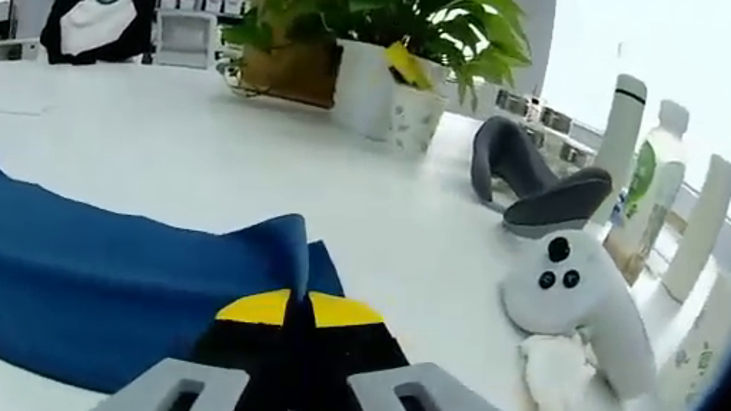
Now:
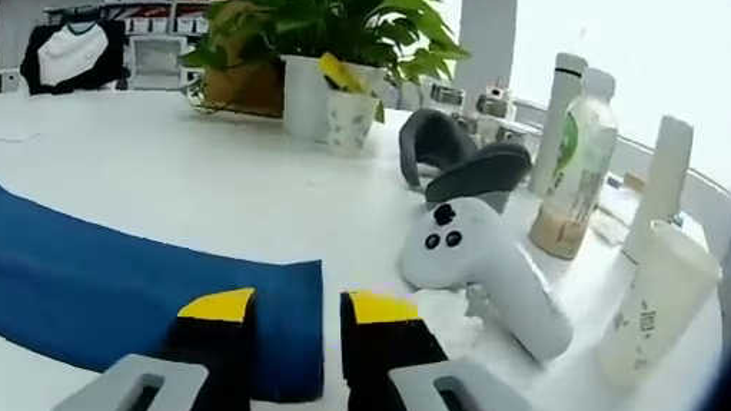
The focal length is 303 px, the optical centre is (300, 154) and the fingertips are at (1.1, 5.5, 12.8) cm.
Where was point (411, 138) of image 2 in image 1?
[485, 147]
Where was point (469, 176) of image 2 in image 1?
[560, 201]
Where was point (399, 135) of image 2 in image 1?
[473, 143]
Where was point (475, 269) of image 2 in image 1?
[591, 313]
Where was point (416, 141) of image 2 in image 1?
[490, 151]
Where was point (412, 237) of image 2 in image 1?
[518, 270]
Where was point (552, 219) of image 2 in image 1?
[620, 250]
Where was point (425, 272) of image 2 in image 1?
[539, 314]
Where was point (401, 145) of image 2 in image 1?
[474, 154]
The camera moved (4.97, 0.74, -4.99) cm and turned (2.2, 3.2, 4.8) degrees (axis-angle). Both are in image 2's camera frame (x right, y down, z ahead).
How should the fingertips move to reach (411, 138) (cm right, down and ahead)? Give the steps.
Match in image 1: (485, 147)
Lens distortion: too large to triangulate
Depth ≈ 34.2 cm
Right of the camera ≈ 13.2 cm
Down from the camera ≈ -2.0 cm
From the fingertips = (right, down, depth) − fingertips = (13.2, -2.0, 34.2) − (1.1, 5.5, 12.8) = (12.1, -7.5, 21.4) cm
Between the fingers? no
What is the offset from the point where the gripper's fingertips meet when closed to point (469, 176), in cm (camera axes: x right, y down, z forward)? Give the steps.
Match in image 1: (560, 201)
Lens distortion: too large to triangulate
Depth ≈ 22.3 cm
Right of the camera ≈ 14.1 cm
Down from the camera ≈ 1.8 cm
From the fingertips = (right, down, depth) − fingertips = (14.1, 1.8, 22.3) − (1.1, 5.5, 12.8) = (13.0, -3.7, 9.5) cm
Between the fingers? no
